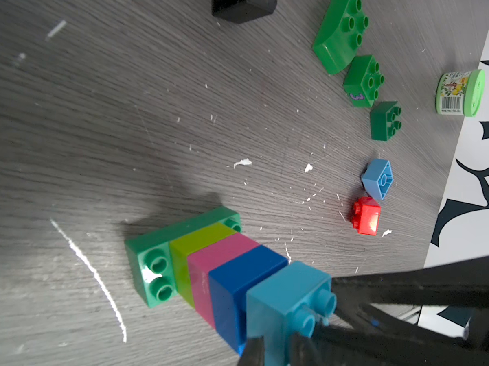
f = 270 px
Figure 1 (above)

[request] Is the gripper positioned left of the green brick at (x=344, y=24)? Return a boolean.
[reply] True
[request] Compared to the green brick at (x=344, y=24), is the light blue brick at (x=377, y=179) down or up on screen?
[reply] Down
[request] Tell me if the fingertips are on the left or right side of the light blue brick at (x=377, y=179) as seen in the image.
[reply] Left
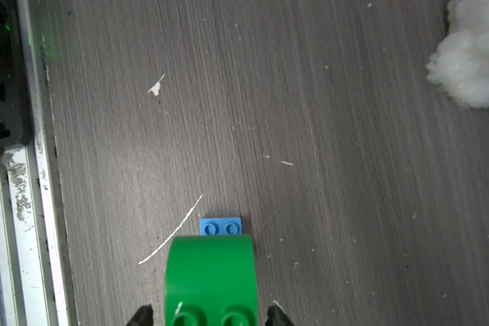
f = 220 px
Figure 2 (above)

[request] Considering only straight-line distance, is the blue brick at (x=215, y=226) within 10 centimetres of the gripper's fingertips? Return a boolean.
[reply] True
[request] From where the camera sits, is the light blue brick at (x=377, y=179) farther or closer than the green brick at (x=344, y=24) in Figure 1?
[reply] Farther
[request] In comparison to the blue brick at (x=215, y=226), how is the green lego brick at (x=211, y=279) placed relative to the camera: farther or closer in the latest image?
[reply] Closer
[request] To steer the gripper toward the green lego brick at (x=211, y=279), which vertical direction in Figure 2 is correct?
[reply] Up
